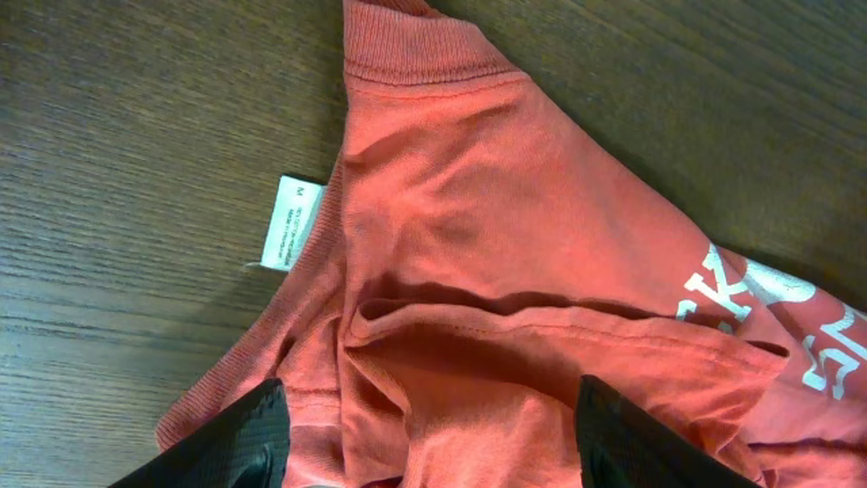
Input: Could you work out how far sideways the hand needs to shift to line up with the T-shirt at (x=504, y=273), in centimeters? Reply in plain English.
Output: The horizontal offset in the image from the tool tip to the T-shirt at (x=504, y=273) is 2.7cm right.
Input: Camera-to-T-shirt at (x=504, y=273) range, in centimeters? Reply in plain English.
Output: The z-distance from the camera to the T-shirt at (x=504, y=273) is 16.7cm.
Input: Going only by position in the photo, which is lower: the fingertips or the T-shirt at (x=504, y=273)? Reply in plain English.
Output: The fingertips are lower in the photo.
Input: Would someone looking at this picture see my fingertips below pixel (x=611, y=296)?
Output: Yes.
